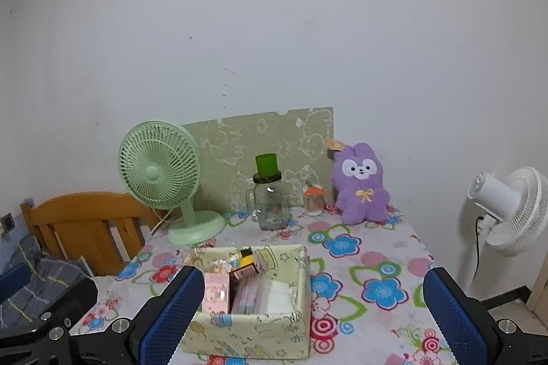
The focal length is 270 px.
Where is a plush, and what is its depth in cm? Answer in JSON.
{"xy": [360, 185], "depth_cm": 65.4}
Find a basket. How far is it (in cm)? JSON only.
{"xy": [250, 338], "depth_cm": 28.5}
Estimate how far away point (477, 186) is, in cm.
67.0
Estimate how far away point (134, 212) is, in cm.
74.5
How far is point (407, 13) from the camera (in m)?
0.606
